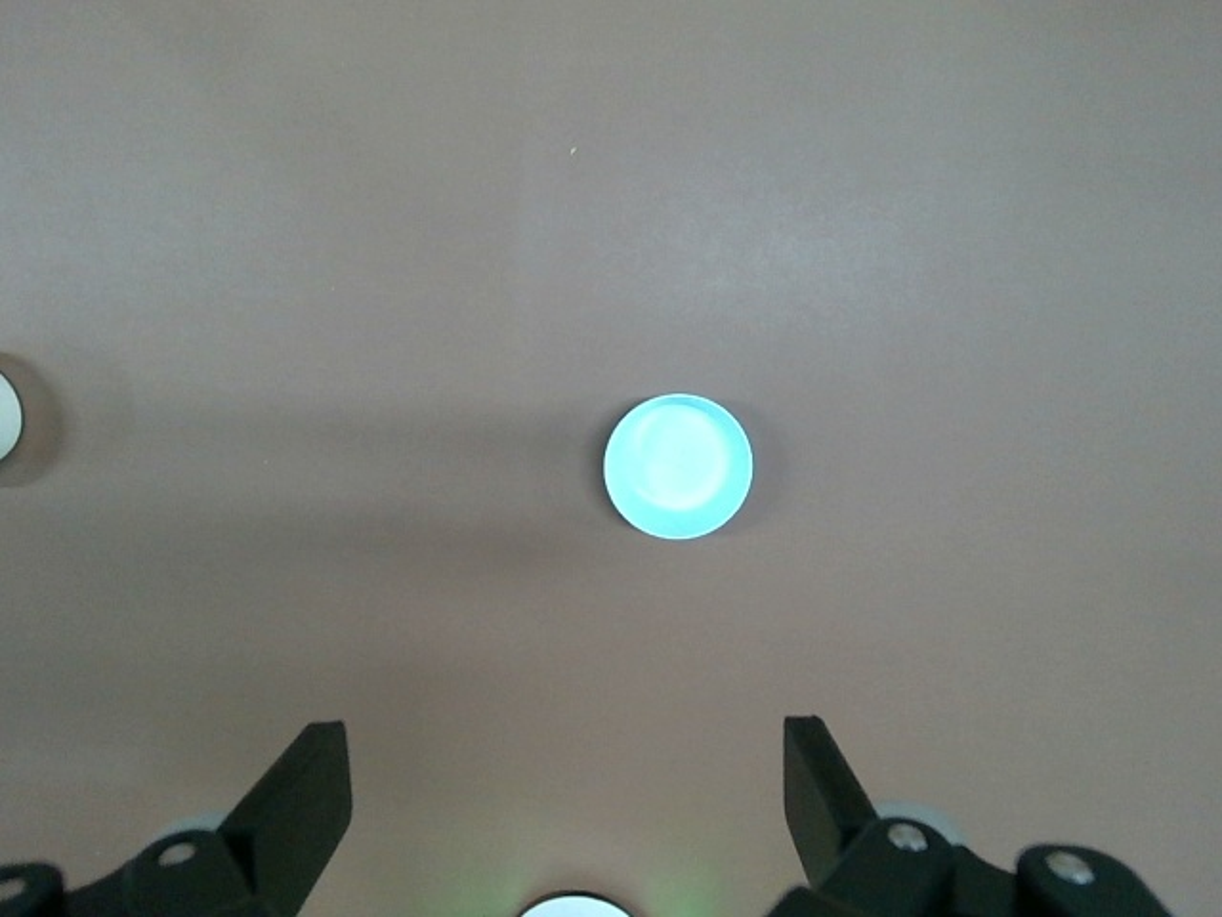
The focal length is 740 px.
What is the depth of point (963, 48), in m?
0.573
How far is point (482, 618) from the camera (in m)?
0.674
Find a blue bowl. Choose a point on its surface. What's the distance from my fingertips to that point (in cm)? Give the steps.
Where the fingertips would meet: at (567, 730), depth ≈ 16.4 cm
Blue bowl: at (678, 469), depth ≈ 62.9 cm
Forward = object depth - fingertip depth = 62.9 - 16.4 = 46.5 cm
Right of the fingertips ≈ 6.4 cm
Down from the fingertips ≈ -5.3 cm
Distance = √(forward² + right² + down²) = √(46.5² + 6.4² + (-5.3)²) = 47.2 cm
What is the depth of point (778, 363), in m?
0.623
